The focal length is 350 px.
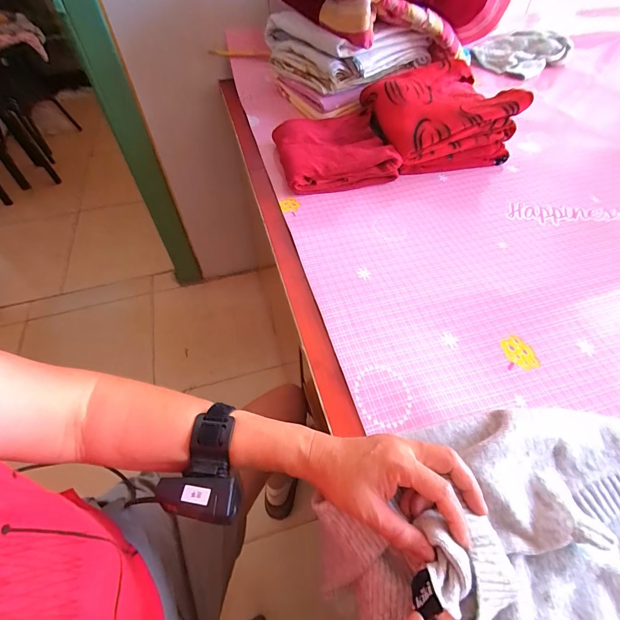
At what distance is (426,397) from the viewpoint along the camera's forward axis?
38.9 centimetres

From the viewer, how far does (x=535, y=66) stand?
37.25 inches

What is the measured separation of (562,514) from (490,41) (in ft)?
4.017

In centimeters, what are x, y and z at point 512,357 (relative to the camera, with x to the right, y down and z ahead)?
(24.7, 5.7, 42.4)

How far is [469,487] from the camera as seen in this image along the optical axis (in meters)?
0.291

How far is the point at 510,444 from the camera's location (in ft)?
1.039

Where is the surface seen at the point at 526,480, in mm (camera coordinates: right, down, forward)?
(198, 156, 317)

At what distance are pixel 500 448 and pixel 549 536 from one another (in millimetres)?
70

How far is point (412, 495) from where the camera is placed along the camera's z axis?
1.004 feet

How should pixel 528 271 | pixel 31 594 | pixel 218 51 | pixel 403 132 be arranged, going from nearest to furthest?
pixel 31 594
pixel 528 271
pixel 403 132
pixel 218 51

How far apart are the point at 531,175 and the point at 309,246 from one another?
17.42 inches

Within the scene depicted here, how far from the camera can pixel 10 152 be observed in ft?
6.415

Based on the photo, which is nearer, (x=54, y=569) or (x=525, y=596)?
(x=54, y=569)

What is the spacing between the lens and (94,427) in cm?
30.8

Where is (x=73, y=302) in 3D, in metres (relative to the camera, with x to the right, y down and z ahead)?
(-1.025, -0.031, 1.509)

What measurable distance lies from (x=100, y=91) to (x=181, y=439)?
1228 mm

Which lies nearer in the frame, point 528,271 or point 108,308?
point 528,271

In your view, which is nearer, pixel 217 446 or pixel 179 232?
pixel 217 446

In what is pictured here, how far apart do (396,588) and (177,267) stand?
150.8 centimetres

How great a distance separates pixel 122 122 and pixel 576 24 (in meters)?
1.572

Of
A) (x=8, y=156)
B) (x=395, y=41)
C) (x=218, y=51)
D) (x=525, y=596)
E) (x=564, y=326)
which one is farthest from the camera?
(x=8, y=156)

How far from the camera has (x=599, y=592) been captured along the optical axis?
281 mm

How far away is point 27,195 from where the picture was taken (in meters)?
2.077
